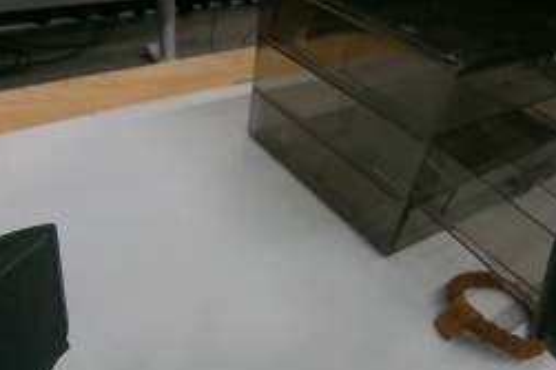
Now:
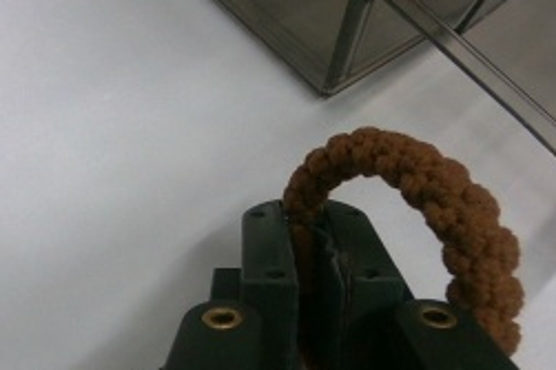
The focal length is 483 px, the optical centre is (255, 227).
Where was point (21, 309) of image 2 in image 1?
[231, 344]
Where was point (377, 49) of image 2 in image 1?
[416, 233]
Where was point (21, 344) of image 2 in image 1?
[233, 361]
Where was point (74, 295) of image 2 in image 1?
[258, 341]
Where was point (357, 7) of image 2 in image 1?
[407, 212]
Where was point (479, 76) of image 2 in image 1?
[469, 246]
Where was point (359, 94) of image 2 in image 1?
[406, 256]
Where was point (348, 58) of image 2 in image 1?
[401, 236]
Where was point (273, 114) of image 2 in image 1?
[358, 262]
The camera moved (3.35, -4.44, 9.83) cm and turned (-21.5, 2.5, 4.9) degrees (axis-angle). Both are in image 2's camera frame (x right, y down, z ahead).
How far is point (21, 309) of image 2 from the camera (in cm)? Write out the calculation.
Match in image 1: (231, 344)
Lens distortion: small
Without the rotation = (231, 344) rotated by (21.5, -2.5, -4.9) degrees = (212, 163)
Disparity in x = 212 - 21 = 191 px
Pixels from centre = 212 - 255 = -43 px
Depth = (focal length × move right - pixels from centre × move ahead) / disparity = (483 × 3.35 - (-43) × 9.83) / 191 = (1618.05 - (-422.69)) / 191 = 2040.74 / 191 = 10.7 cm
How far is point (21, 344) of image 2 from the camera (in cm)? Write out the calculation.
Match in image 1: (233, 361)
Lens distortion: small
Without the rotation = (233, 361) rotated by (21.5, -2.5, -4.9) degrees = (216, 179)
Disparity in x = 216 - 21 = 195 px
Pixels from centre = 216 - 255 = -39 px
Depth = (focal length × move right - pixels from centre × move ahead) / disparity = (483 × 3.35 - (-39) × 9.83) / 195 = (1618.05 - (-383.37)) / 195 = 2001.42 / 195 = 10.3 cm
